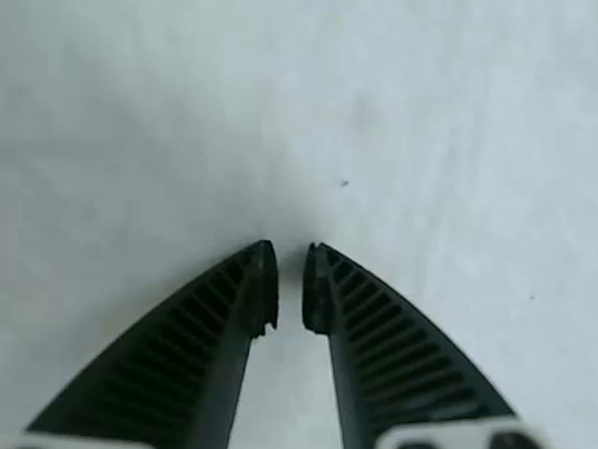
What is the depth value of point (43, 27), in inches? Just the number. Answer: 4.9
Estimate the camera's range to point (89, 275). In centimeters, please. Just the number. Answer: 14.1
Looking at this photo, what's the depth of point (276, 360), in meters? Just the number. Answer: 0.159
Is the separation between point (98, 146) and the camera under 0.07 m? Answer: no
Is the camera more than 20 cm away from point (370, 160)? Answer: no
